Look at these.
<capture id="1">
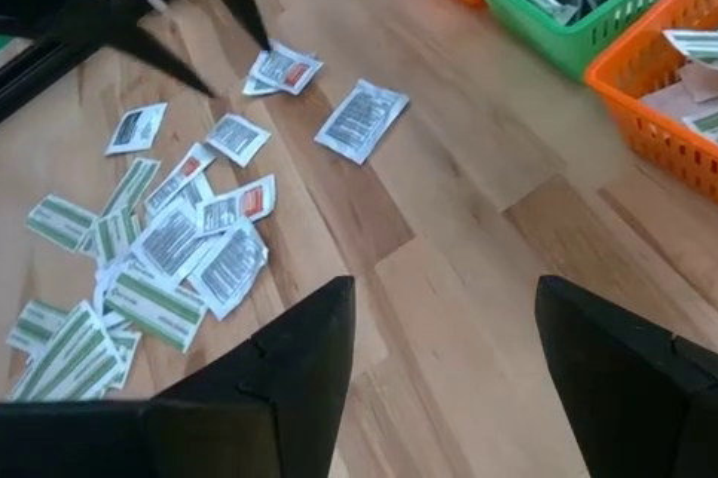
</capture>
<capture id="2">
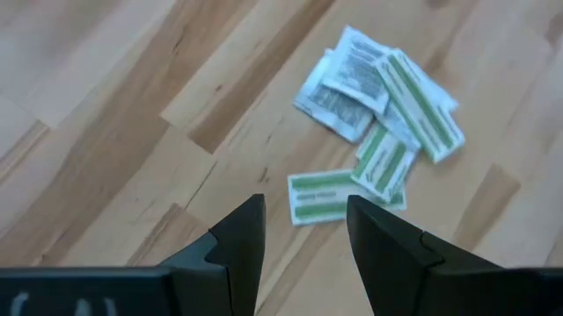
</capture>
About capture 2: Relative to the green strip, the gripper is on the left.
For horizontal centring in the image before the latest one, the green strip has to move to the right.
